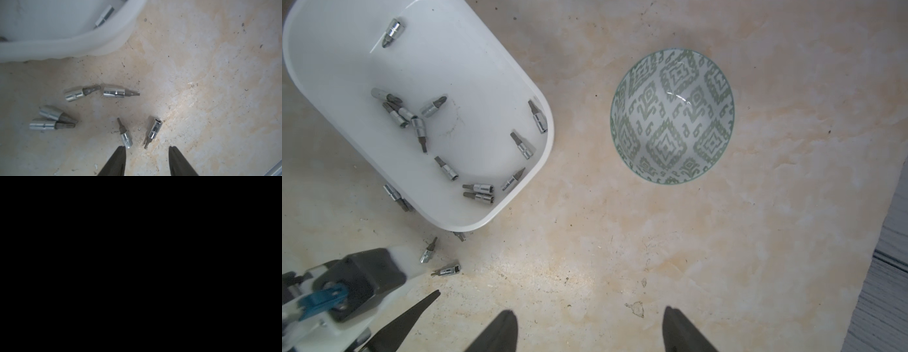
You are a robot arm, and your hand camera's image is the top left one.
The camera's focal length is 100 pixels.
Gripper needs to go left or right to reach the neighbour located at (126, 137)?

Easy: left.

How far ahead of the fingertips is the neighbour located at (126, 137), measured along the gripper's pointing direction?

Looks like 16 mm.

